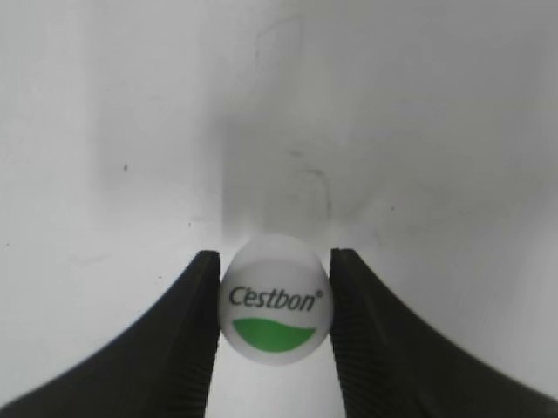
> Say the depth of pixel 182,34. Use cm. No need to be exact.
11 centimetres.
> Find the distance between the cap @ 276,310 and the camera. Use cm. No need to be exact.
Estimated at 11 centimetres.
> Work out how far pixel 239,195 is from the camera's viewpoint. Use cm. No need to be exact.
Maybe 13 centimetres.
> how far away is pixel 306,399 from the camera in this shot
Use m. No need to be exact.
Somewhere near 0.15 metres.
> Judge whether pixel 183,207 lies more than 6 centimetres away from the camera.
yes
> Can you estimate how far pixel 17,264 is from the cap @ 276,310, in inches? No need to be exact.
I'd say 4 inches.
